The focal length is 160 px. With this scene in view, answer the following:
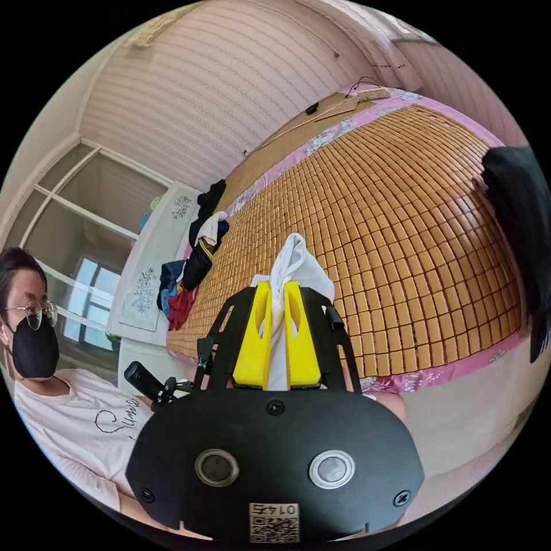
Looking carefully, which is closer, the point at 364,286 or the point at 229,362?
the point at 229,362

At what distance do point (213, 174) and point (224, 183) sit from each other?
0.359m

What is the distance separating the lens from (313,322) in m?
0.082

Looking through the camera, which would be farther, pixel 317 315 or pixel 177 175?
pixel 177 175

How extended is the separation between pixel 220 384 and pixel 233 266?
0.675 meters

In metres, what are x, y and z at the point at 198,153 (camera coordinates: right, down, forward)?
(-0.878, -1.420, 1.326)

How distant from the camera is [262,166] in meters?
0.963

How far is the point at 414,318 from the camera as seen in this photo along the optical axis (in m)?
0.213

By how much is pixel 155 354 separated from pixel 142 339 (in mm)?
190

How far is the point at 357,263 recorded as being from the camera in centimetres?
32.4

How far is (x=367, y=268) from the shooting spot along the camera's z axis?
30.3 centimetres

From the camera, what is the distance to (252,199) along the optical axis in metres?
0.840

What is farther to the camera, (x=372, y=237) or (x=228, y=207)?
(x=228, y=207)

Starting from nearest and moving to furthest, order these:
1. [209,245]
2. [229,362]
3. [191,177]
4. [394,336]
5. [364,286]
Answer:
[229,362] < [394,336] < [364,286] < [209,245] < [191,177]

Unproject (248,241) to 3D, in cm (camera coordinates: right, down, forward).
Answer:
(-12.8, -17.7, 69.1)

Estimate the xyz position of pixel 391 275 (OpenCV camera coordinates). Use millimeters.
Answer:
(221, -11, 265)

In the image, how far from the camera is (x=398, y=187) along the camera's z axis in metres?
0.287

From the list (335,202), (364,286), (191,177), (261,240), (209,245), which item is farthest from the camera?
(191,177)

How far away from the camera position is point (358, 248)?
329 mm

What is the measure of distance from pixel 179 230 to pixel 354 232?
1714 mm

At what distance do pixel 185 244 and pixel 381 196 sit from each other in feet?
5.522

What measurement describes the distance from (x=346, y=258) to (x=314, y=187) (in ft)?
1.063

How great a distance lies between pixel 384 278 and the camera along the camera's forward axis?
0.896 ft
